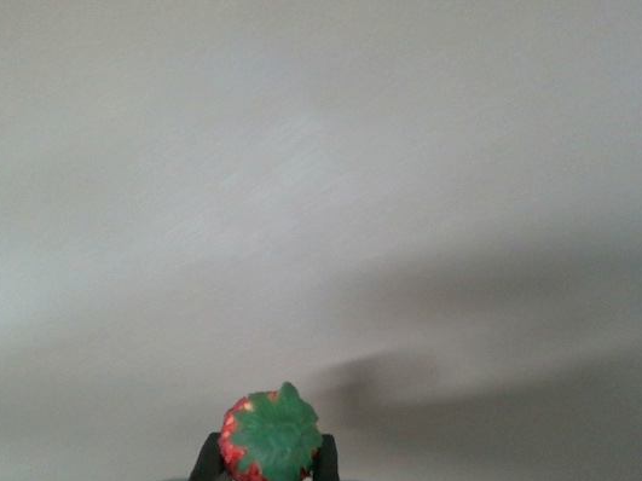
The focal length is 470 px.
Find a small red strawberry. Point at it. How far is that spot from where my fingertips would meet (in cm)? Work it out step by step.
Where the fingertips would meet: pixel (273, 462), depth ≈ 16.4 cm
Small red strawberry: pixel (270, 440), depth ≈ 14.1 cm
Ahead = object depth − fingertip depth = 14.1 − 16.4 = -2.3 cm
Right of the fingertips ≈ 0.1 cm
Down from the fingertips ≈ -1.5 cm
Total distance = √(ahead² + right² + down²) = √((-2.3)² + 0.1² + (-1.5)²) = 2.7 cm
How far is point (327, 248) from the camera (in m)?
0.211
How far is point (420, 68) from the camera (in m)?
0.194
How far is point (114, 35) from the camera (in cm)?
22.0
